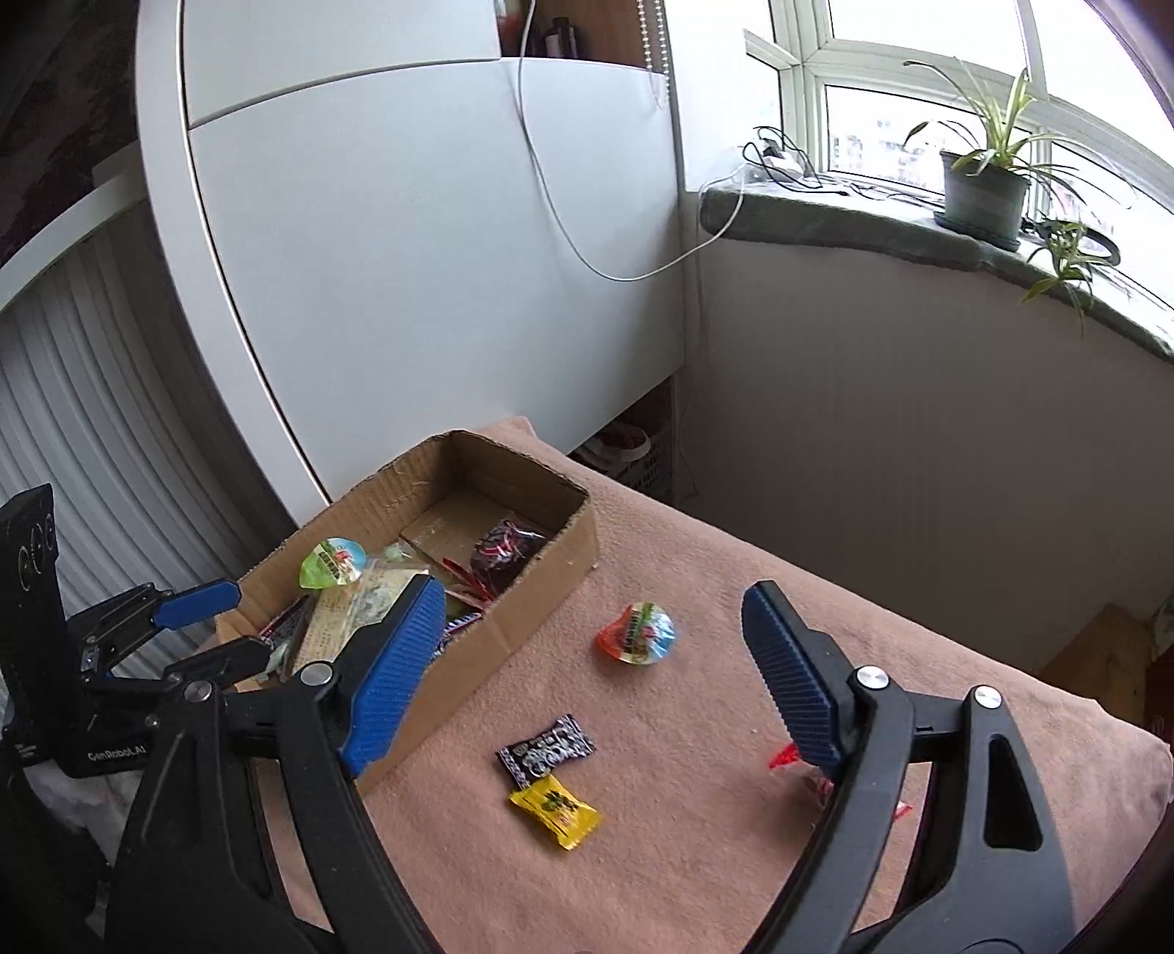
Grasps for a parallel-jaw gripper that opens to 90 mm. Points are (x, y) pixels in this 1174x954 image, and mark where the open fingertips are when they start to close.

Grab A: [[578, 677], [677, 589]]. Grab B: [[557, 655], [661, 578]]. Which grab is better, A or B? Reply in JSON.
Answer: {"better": "A", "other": "slips"}

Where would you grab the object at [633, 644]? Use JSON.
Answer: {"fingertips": [[621, 687], [651, 596]]}

